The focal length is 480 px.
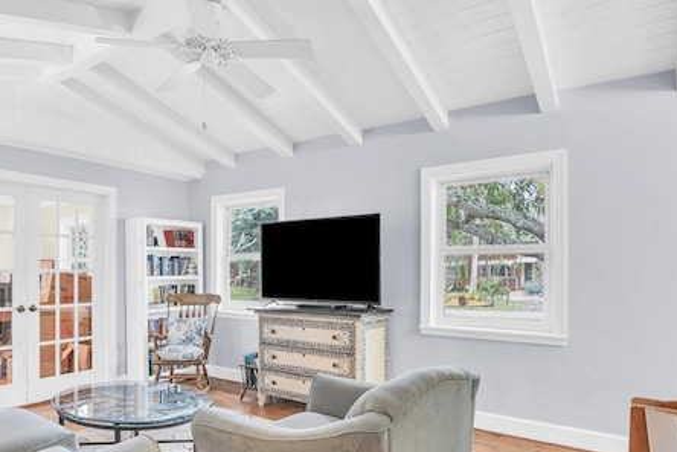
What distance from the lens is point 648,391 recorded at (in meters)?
3.08

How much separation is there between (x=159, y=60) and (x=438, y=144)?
228 cm

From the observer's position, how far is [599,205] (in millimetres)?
3294

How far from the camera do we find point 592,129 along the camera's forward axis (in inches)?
132

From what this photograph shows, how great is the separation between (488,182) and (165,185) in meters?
3.39

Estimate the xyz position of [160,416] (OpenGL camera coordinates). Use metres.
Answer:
(-0.96, -1.03, -2.46)

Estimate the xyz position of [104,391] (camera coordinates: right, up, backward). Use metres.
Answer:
(-1.54, -1.08, -2.96)

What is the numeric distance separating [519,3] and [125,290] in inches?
162

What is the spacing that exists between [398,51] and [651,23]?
53.9 inches

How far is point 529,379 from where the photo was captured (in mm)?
3438

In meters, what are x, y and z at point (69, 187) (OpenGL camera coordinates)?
(-2.51, 0.36, -4.33)

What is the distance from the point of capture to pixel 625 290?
3.18m

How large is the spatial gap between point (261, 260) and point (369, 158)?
1360 mm

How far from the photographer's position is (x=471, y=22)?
3.02m

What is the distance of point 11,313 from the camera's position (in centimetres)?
395

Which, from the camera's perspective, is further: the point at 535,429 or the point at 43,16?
the point at 535,429

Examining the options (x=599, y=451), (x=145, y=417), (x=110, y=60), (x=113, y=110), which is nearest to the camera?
(x=145, y=417)

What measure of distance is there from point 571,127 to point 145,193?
3969 mm

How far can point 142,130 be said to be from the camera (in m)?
4.78

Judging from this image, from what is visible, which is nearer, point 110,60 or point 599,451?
point 599,451

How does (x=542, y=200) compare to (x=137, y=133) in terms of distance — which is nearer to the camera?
(x=542, y=200)

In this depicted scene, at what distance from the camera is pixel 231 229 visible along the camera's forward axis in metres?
5.27

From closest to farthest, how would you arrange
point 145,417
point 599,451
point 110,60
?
1. point 145,417
2. point 599,451
3. point 110,60
